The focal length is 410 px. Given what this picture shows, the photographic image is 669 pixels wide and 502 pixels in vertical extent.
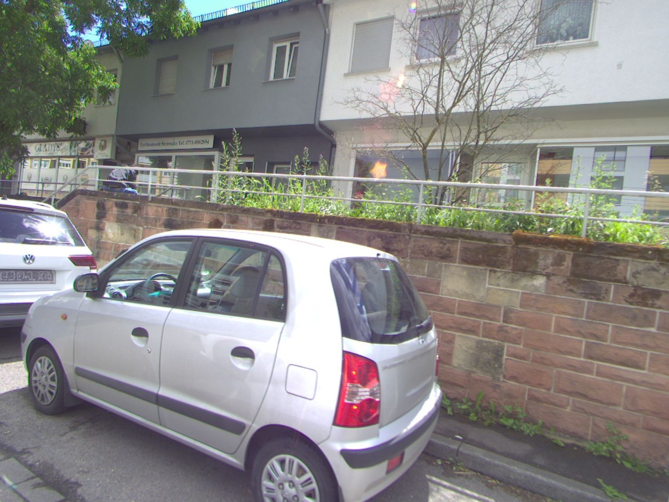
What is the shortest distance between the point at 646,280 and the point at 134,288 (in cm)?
406

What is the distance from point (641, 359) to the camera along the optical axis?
10.5 ft

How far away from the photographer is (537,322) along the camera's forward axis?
3615 millimetres

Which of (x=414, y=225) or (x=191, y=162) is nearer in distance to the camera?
(x=414, y=225)

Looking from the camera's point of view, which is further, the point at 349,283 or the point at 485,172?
the point at 485,172

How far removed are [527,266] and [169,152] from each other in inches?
533

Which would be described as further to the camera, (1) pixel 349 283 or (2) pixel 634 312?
(2) pixel 634 312

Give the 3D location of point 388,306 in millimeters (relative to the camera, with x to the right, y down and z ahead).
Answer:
(421, 422, 3218)

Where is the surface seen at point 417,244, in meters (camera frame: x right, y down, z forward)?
(0.84, -0.06, 4.18)

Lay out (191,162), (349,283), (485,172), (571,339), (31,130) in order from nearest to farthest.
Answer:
1. (349,283)
2. (571,339)
3. (485,172)
4. (31,130)
5. (191,162)

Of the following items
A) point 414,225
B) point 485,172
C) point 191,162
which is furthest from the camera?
point 191,162

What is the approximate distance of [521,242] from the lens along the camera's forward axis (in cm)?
369

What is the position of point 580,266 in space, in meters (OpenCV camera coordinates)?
(2.07, 0.13, 3.45)

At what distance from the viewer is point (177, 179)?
14.5 m

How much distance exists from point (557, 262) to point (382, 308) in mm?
1685

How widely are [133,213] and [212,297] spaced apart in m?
3.54

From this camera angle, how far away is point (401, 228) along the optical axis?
4.28 meters

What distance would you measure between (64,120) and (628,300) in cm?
1387

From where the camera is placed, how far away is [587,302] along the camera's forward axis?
341 cm

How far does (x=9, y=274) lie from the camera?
4385 mm

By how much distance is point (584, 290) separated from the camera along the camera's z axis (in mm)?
3416

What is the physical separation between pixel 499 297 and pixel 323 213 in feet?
7.24

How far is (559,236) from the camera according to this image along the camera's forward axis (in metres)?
3.94
